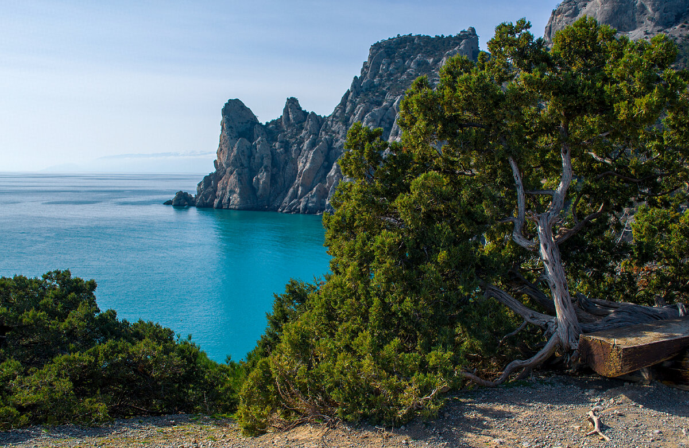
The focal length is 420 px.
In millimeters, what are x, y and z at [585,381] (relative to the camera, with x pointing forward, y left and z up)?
(10062, -5769, -3782)

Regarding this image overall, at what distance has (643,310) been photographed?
12008 millimetres

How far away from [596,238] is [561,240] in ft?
11.1

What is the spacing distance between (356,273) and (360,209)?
6.52ft

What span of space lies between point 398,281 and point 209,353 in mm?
26624

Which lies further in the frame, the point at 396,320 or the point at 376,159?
the point at 376,159

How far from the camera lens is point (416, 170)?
1289cm

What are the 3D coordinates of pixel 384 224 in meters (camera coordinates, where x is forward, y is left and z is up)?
(11.95, -1.13, -0.02)

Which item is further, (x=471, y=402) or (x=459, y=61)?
(x=459, y=61)

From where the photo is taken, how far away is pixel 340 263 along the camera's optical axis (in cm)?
1237

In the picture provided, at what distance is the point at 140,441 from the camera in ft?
31.1

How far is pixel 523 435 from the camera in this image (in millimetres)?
7492

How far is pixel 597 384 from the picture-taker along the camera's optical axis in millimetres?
9789

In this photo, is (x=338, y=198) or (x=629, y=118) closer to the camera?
(x=629, y=118)

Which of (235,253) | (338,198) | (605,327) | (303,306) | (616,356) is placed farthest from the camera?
(235,253)

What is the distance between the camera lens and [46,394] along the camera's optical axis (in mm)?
10672

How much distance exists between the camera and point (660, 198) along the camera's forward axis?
527 inches

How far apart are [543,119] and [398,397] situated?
8.68 meters

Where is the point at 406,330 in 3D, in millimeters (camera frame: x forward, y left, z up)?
(10539, -1548, -2665)

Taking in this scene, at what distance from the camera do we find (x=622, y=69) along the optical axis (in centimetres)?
1027

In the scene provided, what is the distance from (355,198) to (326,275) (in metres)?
5.93

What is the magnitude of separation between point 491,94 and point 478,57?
3171mm

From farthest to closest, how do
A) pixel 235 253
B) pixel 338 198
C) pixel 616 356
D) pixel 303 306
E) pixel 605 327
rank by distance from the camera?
pixel 235 253 → pixel 303 306 → pixel 338 198 → pixel 605 327 → pixel 616 356
